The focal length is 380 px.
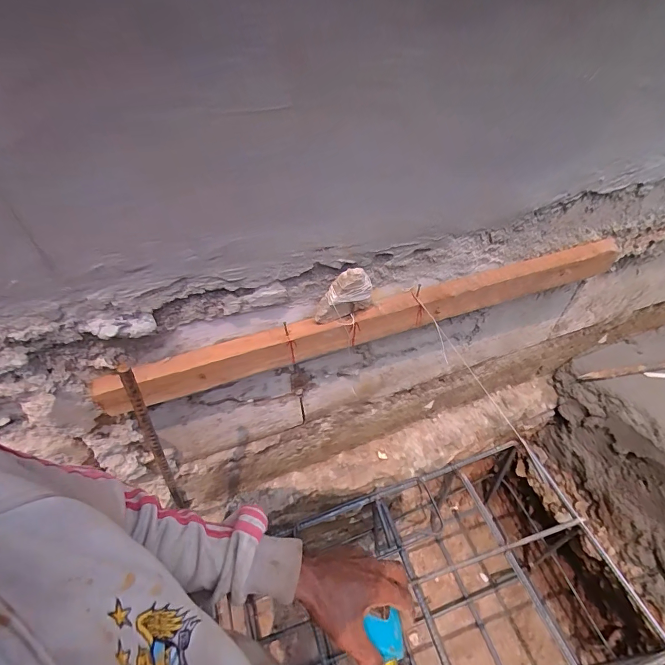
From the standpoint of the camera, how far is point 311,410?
29.95 inches

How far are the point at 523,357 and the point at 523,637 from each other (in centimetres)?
89.6

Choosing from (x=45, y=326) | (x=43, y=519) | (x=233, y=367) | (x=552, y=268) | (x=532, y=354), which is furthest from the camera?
(x=532, y=354)

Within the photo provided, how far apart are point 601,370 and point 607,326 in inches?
4.62

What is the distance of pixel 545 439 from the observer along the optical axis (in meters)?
1.148

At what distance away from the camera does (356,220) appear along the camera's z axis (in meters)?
0.475

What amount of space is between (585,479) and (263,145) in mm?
1178

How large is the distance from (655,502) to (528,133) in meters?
0.949

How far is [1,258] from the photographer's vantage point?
0.361 meters

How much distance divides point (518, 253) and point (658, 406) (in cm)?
66.2

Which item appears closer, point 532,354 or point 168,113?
point 168,113

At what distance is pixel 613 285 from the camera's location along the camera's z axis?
0.854 m

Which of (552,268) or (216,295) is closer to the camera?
(216,295)

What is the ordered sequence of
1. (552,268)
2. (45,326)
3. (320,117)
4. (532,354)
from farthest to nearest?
(532,354), (552,268), (45,326), (320,117)

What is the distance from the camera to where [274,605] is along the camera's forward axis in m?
1.228

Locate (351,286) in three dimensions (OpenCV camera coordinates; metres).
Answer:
(0.025, -0.062, 0.513)

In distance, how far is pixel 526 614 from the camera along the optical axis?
119.7cm

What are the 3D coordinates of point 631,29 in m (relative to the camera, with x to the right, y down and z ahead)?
(0.320, -0.325, 0.409)

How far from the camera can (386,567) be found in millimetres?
456

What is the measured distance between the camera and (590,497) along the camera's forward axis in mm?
1046

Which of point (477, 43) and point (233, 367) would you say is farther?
point (233, 367)

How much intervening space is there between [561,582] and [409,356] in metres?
1.059

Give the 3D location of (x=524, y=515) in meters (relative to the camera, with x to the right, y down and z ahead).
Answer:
(0.674, 0.643, 1.338)
